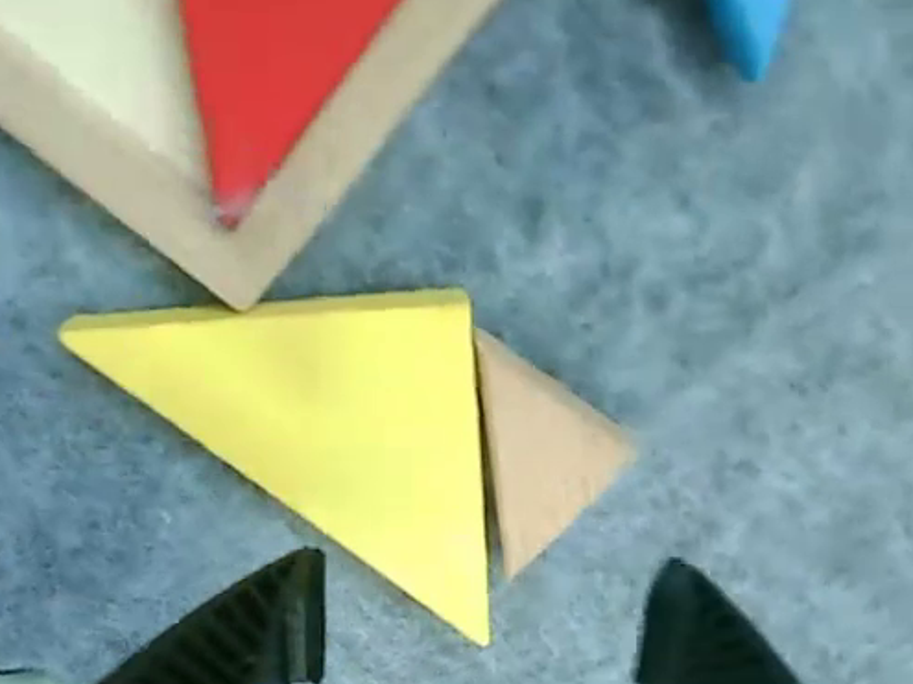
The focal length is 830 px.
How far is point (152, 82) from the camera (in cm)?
12.4
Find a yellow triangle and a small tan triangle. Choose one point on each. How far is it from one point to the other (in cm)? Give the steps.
Yellow triangle: pixel (321, 419), depth ≈ 14.2 cm
Small tan triangle: pixel (541, 454), depth ≈ 14.3 cm
Offset in the image plane ≈ 3.8 cm
Depth offset = 14.3 - 14.2 = 0.1 cm
Straight-line distance = sqrt(offset in the image plane^2 + depth offset^2) = sqrt(3.8^2 + 0.1^2) = 3.8 cm
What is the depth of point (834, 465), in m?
0.147
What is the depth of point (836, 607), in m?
0.161
